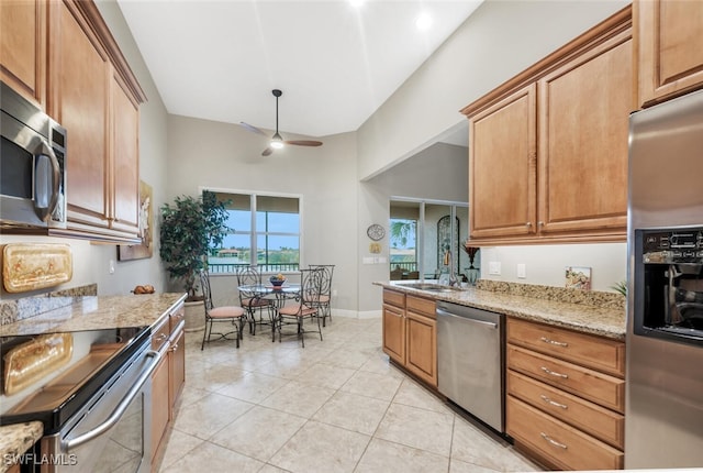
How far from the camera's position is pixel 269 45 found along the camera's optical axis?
3393 mm

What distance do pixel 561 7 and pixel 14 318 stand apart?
3790 mm

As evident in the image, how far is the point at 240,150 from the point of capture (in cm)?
560

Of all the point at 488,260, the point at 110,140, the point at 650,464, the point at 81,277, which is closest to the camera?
the point at 650,464

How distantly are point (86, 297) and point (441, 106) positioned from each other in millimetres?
3663

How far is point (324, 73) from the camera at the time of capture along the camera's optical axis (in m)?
3.92

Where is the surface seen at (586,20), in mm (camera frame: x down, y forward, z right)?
(-1406, 1953, 1528)

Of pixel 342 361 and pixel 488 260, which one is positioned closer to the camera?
pixel 488 260

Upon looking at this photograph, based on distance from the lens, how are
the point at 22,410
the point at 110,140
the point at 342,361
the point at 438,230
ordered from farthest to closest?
the point at 438,230 > the point at 342,361 > the point at 110,140 > the point at 22,410

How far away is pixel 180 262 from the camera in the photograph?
15.1 feet

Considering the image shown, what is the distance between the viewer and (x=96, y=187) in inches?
65.2

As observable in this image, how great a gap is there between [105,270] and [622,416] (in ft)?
12.0

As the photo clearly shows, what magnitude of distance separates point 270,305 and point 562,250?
3.84 metres

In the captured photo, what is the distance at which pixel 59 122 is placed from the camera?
4.25 feet

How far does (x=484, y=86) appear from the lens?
2717 millimetres

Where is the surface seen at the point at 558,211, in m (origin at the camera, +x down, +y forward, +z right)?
(-0.16, 1.92, 1.33)

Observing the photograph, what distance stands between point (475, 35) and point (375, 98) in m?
1.95

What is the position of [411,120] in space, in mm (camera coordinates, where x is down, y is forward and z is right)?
(-1519, 3930, 785)

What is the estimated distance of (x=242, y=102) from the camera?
475 centimetres

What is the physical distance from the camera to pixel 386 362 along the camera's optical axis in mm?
3461

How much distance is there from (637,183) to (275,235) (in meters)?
5.44

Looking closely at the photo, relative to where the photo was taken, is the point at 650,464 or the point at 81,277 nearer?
the point at 650,464

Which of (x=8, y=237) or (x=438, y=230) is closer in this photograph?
(x=8, y=237)
